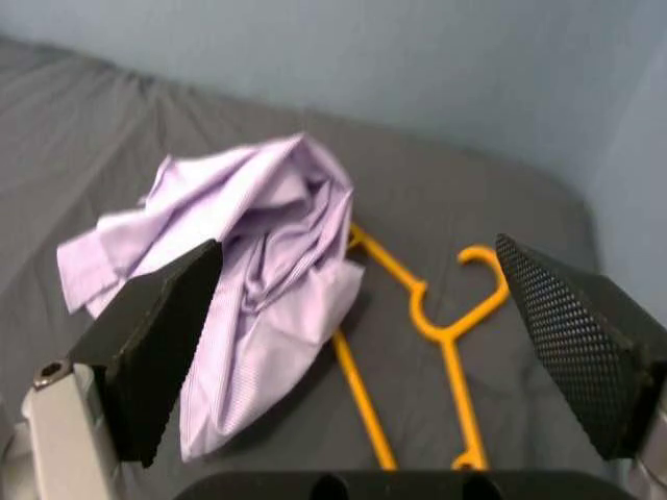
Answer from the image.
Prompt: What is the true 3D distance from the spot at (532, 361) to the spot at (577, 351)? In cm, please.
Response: approximately 30 centimetres

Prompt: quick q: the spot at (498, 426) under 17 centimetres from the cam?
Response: no

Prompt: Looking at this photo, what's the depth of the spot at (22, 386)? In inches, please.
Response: approximately 14 inches

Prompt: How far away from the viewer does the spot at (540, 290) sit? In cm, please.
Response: approximately 9 centimetres

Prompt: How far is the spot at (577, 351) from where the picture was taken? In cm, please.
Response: approximately 8 centimetres

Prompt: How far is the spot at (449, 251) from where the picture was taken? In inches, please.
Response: approximately 17 inches

